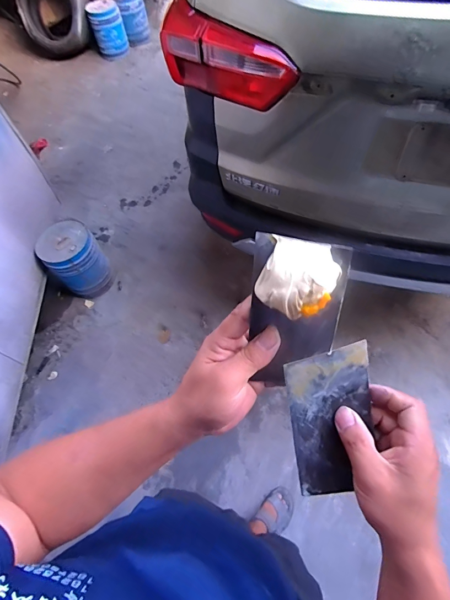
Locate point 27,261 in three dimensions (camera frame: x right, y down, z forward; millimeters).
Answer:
(-886, -175, 1501)

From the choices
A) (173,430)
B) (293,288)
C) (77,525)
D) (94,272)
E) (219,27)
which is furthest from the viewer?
(94,272)

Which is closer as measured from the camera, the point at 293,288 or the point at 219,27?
the point at 293,288

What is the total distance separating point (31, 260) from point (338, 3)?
145.5 centimetres

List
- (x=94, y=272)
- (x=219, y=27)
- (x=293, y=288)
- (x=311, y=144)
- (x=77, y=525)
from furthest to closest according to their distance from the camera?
(x=94, y=272)
(x=311, y=144)
(x=219, y=27)
(x=77, y=525)
(x=293, y=288)

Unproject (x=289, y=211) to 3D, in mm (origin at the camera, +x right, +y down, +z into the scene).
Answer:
(221, -302, 1139)

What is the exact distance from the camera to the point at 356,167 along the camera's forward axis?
2.928 feet

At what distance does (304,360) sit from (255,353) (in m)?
0.05

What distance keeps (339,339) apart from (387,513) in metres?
1.47

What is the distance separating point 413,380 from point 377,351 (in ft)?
0.67

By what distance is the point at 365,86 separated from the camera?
71.6cm

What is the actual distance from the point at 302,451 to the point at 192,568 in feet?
0.45

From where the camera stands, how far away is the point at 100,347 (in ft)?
5.48

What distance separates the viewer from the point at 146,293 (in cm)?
186.7

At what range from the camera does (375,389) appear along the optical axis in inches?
11.74

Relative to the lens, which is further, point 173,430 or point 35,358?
point 35,358

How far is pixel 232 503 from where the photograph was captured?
1.23 meters

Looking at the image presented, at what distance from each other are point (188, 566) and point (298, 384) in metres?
0.18

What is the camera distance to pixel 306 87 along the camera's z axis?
29.44 inches

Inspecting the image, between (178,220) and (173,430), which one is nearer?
(173,430)

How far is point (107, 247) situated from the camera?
1.99m

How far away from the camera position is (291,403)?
0.30 m

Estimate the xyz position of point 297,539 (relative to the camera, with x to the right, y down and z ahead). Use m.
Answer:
(0.249, 0.819, 1.145)
